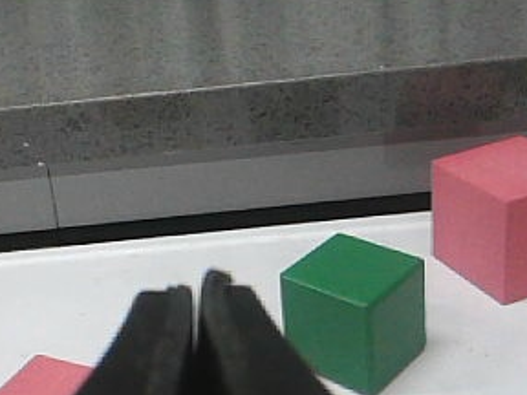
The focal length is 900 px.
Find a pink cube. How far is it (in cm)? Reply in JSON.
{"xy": [515, 202], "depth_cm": 44.3}
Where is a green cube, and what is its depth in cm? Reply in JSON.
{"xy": [352, 293], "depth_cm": 39.8}
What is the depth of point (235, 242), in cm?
55.4
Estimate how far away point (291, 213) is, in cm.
58.7
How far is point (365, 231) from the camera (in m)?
0.549
